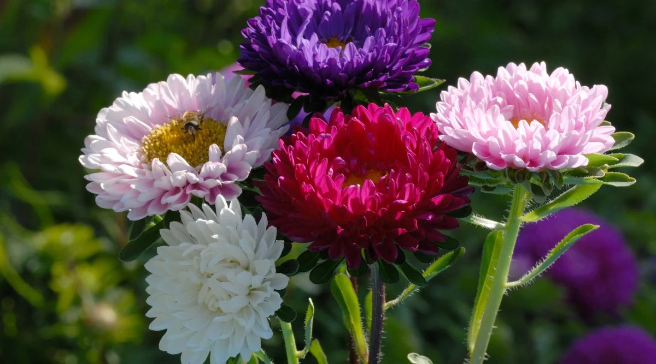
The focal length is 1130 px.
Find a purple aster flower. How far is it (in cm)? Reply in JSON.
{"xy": [583, 262], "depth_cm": 72.2}
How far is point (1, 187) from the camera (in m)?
0.88
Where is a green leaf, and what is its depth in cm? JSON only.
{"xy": [484, 282], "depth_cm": 42.3}
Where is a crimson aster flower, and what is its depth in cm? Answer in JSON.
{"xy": [364, 184], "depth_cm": 36.3}
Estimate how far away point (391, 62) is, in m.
0.40
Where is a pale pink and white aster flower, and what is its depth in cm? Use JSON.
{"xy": [177, 147], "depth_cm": 41.4}
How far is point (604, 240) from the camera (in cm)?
72.2
